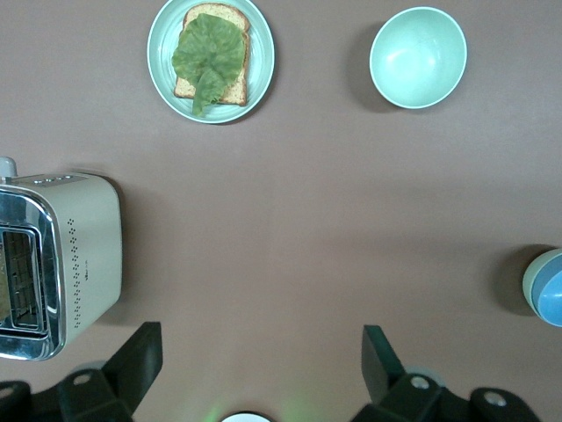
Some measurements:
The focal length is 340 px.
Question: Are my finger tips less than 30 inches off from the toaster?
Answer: Yes

